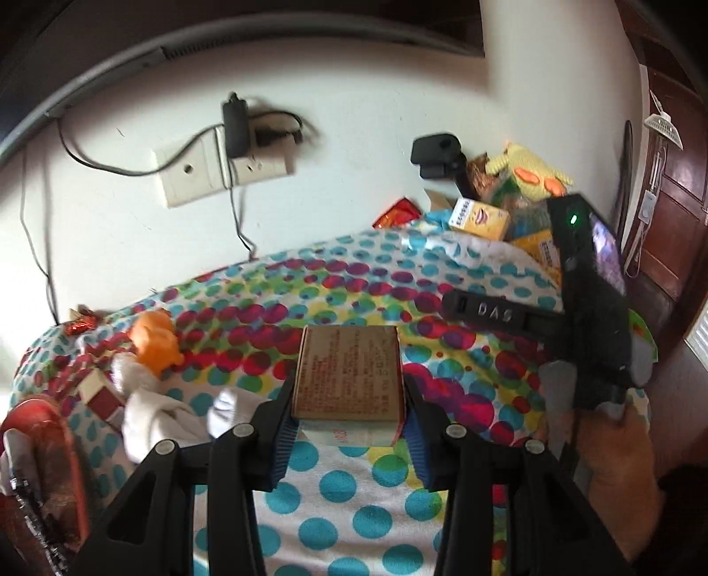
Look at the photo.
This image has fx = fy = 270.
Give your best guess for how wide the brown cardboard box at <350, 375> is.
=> ~4.1cm
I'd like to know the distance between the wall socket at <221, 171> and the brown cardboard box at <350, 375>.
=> ~32.7cm
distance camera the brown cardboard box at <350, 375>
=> ~10.4cm
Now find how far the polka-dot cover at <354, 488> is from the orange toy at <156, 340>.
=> ~21.8cm
